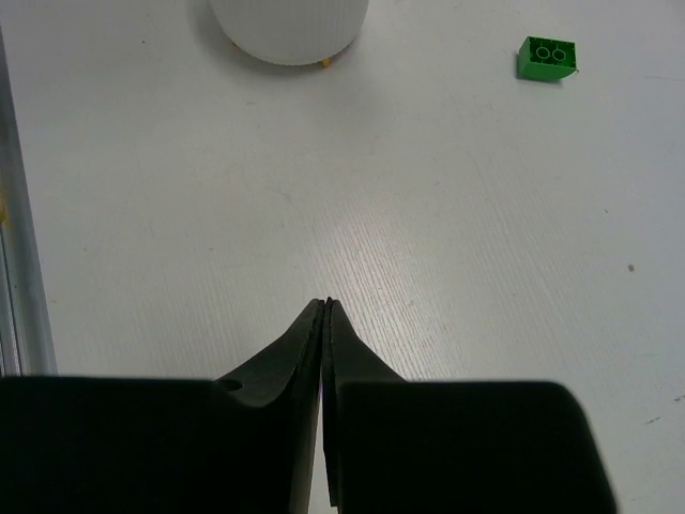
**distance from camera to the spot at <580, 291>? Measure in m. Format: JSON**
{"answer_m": 0.360}

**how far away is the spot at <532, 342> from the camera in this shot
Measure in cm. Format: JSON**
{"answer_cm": 34.6}

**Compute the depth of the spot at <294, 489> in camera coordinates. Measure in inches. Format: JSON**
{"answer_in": 2.7}

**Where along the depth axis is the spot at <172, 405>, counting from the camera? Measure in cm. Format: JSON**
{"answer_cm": 3.2}

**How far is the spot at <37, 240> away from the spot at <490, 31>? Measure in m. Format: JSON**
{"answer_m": 0.468}

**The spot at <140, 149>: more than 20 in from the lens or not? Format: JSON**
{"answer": false}

